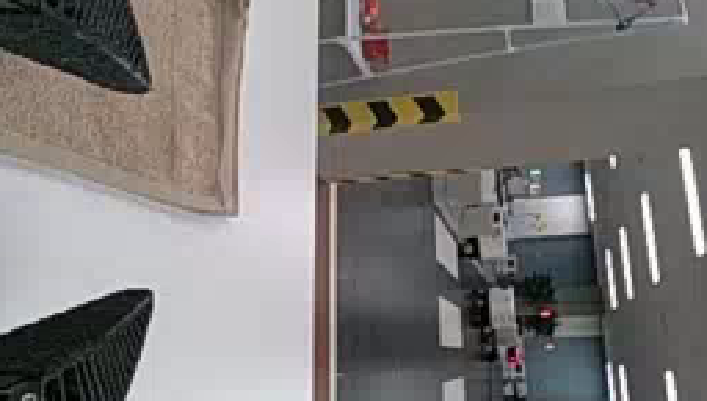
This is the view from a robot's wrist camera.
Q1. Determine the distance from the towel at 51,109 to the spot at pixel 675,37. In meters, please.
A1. Approximately 2.270 meters

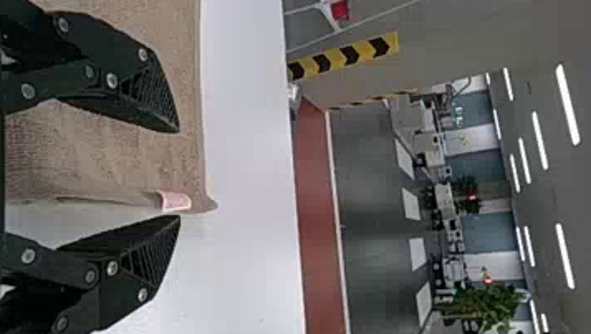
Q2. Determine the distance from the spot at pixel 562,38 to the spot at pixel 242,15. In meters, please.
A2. Approximately 2.527 meters

